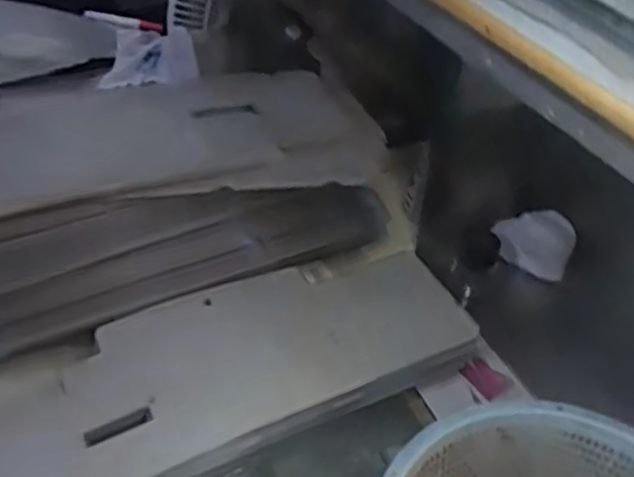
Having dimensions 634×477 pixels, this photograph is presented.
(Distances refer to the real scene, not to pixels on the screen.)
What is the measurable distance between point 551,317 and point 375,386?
366mm

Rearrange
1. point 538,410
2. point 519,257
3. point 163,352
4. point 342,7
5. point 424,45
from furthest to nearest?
point 342,7 > point 424,45 > point 519,257 > point 163,352 > point 538,410

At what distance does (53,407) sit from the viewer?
53.3 cm

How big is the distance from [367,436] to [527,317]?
12.74 inches

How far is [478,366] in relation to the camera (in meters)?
0.655

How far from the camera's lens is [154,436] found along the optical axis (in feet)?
1.672

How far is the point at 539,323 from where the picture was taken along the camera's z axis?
33.40 inches

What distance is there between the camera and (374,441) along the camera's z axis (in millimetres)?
637

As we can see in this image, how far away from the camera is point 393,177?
94.8 cm

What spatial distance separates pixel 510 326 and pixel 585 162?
226mm

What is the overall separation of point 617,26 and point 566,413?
294mm

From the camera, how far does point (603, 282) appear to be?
2.695ft

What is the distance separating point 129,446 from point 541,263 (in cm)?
47.7

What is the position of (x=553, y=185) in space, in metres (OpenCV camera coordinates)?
(0.284, -0.063, 0.801)

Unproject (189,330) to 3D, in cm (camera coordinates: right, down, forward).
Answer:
(-11.4, 8.2, 59.5)

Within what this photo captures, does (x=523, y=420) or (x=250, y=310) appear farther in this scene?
(x=250, y=310)

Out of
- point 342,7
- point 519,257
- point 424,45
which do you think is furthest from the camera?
point 342,7

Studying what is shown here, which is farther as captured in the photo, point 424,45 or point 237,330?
point 424,45

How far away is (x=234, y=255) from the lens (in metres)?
0.650

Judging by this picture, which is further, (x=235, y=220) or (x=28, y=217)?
(x=235, y=220)

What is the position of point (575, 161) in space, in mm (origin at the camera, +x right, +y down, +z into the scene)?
(307, -92, 794)

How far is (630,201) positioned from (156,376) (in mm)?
589

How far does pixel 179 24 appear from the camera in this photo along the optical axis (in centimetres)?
98.0
